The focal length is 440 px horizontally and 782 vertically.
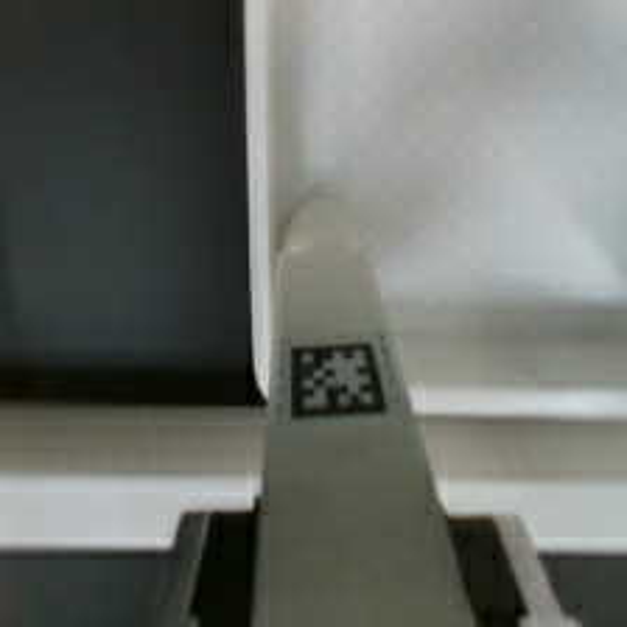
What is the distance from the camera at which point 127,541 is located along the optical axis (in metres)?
0.187

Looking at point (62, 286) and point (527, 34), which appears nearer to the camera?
point (527, 34)

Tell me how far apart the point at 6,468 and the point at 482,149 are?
0.675 ft

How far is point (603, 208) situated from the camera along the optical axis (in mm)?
178

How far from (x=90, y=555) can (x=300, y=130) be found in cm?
16.1

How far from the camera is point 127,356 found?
0.643 feet

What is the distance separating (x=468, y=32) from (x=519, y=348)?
76 mm

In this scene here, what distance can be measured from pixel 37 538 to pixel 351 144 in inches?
6.33

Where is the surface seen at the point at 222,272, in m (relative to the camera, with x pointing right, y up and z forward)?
(-0.040, 0.008, 0.186)

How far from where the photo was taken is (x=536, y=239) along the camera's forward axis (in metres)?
0.181

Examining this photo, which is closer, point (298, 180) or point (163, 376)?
point (298, 180)

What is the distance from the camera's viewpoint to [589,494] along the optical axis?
0.600 ft

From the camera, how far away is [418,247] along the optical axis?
0.181 m

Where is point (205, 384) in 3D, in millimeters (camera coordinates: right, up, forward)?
(-51, -19, 199)

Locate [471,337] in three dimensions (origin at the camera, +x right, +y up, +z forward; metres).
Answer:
(0.066, -0.007, 0.190)

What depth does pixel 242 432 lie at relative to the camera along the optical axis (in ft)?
0.628

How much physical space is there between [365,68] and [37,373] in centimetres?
16.1

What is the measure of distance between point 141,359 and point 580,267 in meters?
0.189

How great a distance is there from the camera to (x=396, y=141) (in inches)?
6.74

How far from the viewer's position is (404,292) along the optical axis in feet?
0.610

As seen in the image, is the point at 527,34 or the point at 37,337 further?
the point at 37,337
